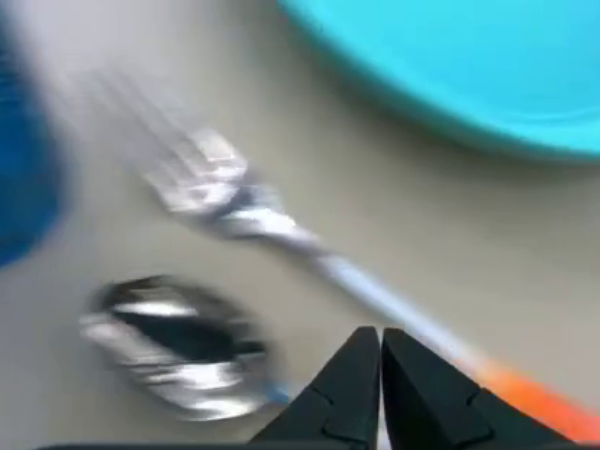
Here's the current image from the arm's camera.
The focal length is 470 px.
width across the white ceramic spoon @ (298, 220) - White ceramic spoon not visible
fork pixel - (263, 225)
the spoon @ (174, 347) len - 57 mm
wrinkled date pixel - Not visible
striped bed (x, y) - No striped bed in view
